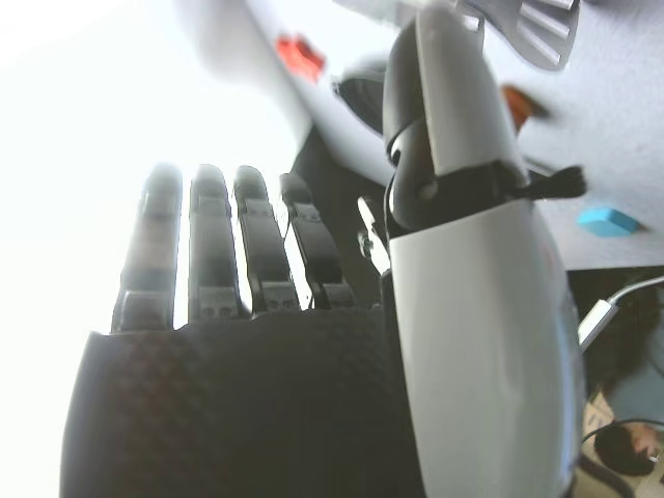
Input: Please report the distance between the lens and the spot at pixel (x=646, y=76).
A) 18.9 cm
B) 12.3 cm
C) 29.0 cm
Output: A
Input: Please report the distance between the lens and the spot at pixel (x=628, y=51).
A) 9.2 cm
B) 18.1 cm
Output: B
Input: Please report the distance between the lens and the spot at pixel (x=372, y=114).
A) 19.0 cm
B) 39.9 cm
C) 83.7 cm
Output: B
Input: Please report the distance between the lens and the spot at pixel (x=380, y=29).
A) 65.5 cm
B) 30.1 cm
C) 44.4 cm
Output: B
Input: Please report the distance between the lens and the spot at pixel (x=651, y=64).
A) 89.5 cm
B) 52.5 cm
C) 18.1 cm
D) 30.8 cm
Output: C
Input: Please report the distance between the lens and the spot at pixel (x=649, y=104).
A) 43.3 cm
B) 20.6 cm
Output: B
